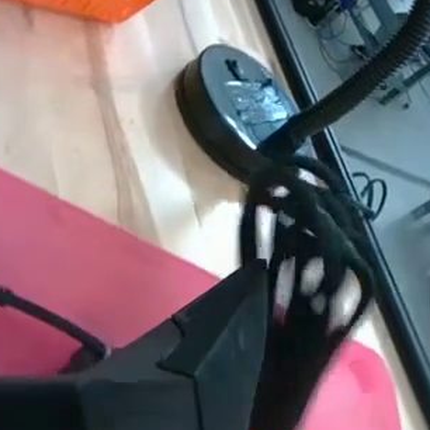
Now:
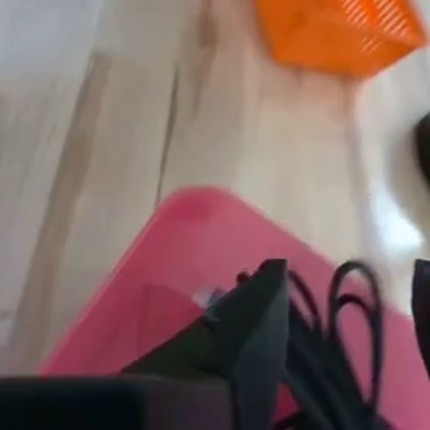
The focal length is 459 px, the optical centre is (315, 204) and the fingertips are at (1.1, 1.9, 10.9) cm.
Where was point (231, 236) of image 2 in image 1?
out of view
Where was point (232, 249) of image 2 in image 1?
out of view
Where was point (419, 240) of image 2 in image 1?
[188, 189]
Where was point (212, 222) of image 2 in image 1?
out of view
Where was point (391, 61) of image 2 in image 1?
[142, 4]
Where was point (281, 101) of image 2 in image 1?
[6, 40]
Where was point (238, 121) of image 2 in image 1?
out of view
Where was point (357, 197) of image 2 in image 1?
[112, 146]
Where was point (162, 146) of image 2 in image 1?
out of view
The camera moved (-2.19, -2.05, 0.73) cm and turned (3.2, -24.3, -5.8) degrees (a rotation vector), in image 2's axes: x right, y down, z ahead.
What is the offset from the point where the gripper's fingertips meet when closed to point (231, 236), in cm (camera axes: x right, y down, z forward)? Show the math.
Same point in image 1: out of view, so can't triangulate
Depth by eye: about 18.7 cm
Right of the camera = (x - centre x) * depth / focal length = (231 - 315) * 18.7 / 459 = -3.4 cm
Down from the camera = (y - centre y) * depth / focal length = (236 - 204) * 18.7 / 459 = 1.3 cm
Offset = (right, down, depth) - fingertips = (-3.4, 1.3, 18.7) - (1.1, 1.9, 10.9) = (-4.5, -0.6, 7.8) cm
Between the fingers? no
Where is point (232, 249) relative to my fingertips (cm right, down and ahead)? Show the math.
Same point in image 1: out of view, so can't triangulate
Depth by eye: about 19.1 cm
Right of the camera = (x - centre x) * depth / focal length = (232 - 315) * 19.1 / 459 = -3.5 cm
Down from the camera = (y - centre y) * depth / focal length = (249 - 204) * 19.1 / 459 = 1.9 cm
Offset = (right, down, depth) - fingertips = (-3.5, 1.9, 19.1) - (1.1, 1.9, 10.9) = (-4.6, 0.0, 8.2) cm
Between the fingers? no
